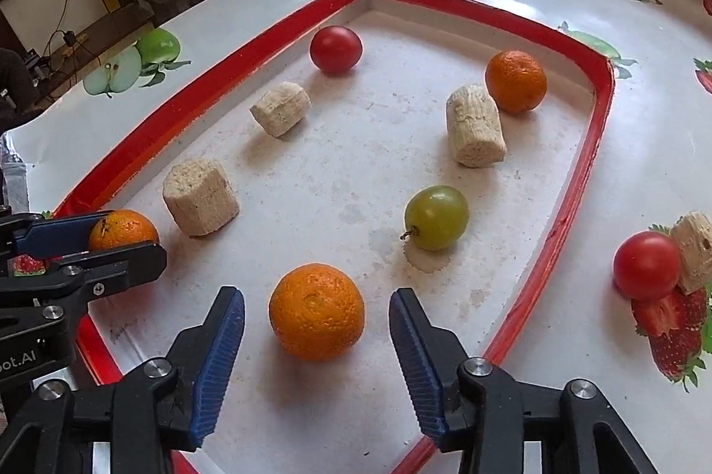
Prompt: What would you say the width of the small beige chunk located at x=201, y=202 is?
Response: 30 mm

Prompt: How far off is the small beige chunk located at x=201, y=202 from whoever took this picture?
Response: 161 mm

